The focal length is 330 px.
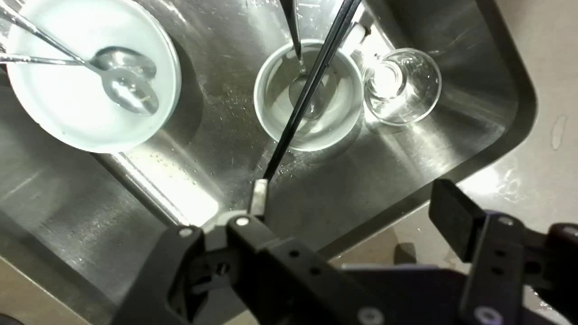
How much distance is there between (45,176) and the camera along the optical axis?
0.343 meters

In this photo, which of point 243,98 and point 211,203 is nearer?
point 243,98

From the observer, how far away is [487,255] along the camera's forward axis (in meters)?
0.087

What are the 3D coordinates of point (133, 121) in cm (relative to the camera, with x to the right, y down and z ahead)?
(-17.9, -4.8, 37.6)

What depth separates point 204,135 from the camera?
0.427 meters

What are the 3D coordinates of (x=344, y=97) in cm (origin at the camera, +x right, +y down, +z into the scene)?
(6.1, -7.7, 38.2)

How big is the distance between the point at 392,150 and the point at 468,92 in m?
0.127

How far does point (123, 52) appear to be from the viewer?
0.353 metres

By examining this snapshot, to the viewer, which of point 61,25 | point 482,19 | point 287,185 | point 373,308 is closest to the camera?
point 373,308

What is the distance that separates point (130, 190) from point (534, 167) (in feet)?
1.413

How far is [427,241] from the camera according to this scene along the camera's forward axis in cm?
26.6

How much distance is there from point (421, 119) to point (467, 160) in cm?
11.9

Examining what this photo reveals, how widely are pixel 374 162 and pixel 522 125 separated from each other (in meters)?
0.194

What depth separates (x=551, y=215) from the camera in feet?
0.843

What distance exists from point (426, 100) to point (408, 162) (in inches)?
3.66

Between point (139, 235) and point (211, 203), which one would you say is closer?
point (139, 235)

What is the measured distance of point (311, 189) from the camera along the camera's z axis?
44.2cm

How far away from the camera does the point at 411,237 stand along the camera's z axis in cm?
26.4

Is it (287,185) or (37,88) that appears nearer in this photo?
(37,88)

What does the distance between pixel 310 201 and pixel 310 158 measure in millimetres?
61

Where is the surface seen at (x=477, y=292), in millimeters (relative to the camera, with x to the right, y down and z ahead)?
(41, 29, 74)

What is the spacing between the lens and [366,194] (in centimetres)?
44.3

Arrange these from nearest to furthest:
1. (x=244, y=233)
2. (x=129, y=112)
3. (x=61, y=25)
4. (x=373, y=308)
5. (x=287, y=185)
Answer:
1. (x=373, y=308)
2. (x=244, y=233)
3. (x=61, y=25)
4. (x=129, y=112)
5. (x=287, y=185)
